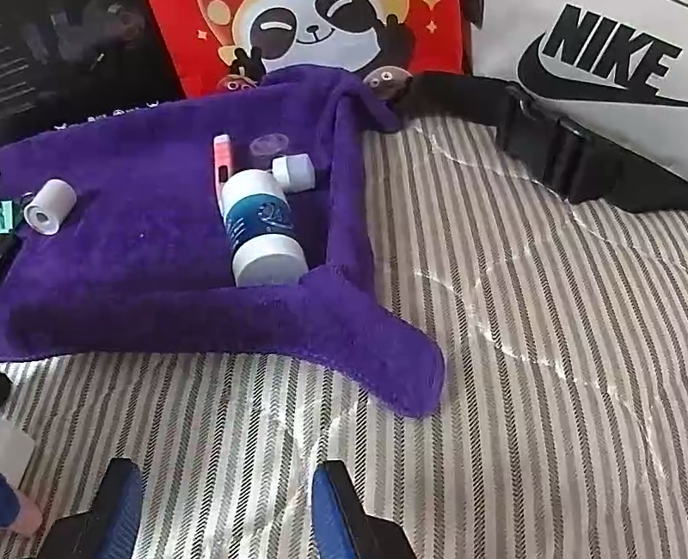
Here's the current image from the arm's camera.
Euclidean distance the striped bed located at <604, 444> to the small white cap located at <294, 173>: 8.8 inches
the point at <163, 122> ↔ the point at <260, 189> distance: 6.2 inches
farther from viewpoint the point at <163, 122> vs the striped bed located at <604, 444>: The point at <163, 122>
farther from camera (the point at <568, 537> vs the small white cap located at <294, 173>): The small white cap located at <294, 173>
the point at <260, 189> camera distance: 11.0 inches
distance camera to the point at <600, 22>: 11.0 inches
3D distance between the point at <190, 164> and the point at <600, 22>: 12.0 inches
